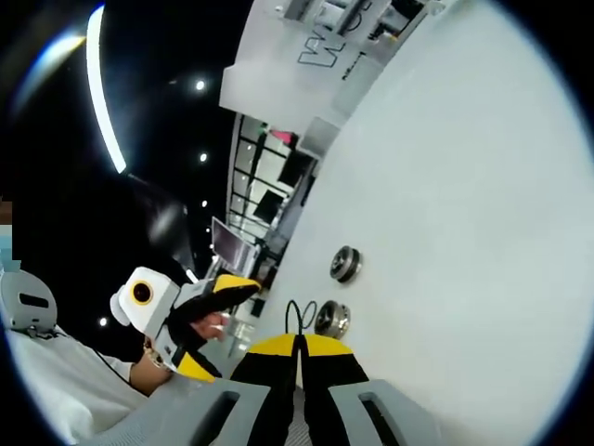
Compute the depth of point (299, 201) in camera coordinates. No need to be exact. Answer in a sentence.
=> In camera coordinates, point (299, 201) has a depth of 239 cm.
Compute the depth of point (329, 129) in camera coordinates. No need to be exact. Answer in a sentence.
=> In camera coordinates, point (329, 129) has a depth of 172 cm.
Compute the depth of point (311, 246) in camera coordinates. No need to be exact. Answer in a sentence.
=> In camera coordinates, point (311, 246) has a depth of 46 cm.
